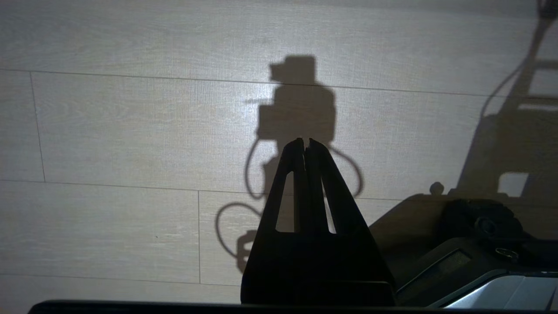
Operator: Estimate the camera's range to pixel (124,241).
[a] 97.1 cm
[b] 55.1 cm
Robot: b
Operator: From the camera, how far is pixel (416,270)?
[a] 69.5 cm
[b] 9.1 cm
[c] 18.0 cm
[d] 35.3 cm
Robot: d
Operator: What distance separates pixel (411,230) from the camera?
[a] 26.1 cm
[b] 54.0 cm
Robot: b
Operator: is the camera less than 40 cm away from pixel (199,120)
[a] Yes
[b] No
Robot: b
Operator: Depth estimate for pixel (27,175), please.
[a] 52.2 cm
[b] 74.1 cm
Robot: a
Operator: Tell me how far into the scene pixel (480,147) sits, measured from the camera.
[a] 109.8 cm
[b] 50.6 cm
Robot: b
